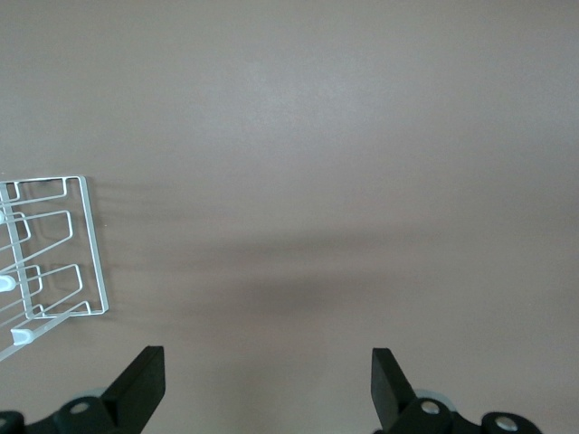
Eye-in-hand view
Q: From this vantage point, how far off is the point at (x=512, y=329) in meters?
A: Approx. 0.575 m
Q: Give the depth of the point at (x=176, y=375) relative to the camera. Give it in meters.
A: Approx. 0.606 m
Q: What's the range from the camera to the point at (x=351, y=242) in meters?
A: Approx. 0.554 m
